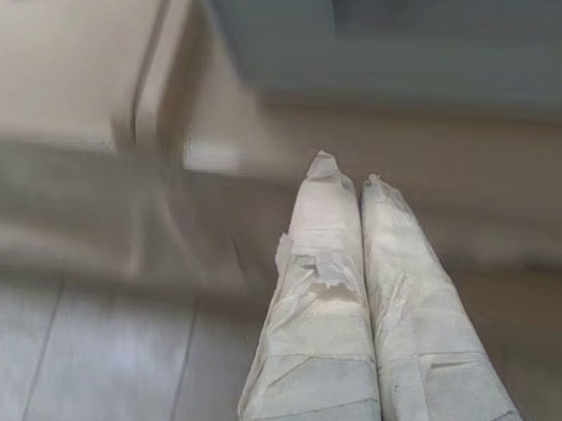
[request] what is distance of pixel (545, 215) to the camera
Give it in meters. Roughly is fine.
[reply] 0.35 meters
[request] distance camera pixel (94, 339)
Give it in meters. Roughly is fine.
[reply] 1.31 meters
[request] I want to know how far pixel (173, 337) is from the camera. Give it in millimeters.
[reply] 1285 millimeters
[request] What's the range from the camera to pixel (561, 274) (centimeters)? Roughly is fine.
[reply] 79 centimeters
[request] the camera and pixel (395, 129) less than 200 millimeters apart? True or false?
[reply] false
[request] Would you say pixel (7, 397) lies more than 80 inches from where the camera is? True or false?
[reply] false
